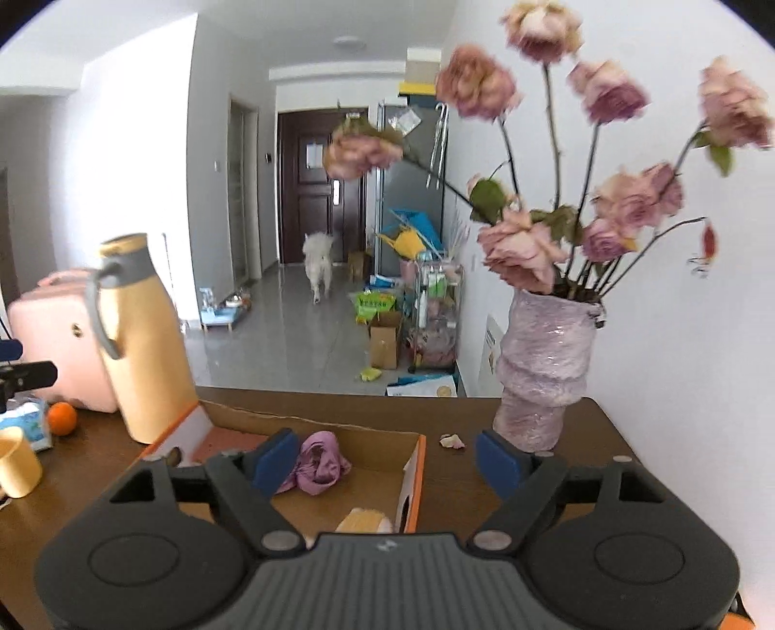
Operator: nearer the camera? the box @ (386, 324) or the lilac towel
Reply in plain English.
Robot: The lilac towel, by the look of it.
Operator: Judging by the image, how wide do you think the box @ (386, 324) is? Give it in centimeters. Reply in plain English.
Robot: Probably around 18 cm.
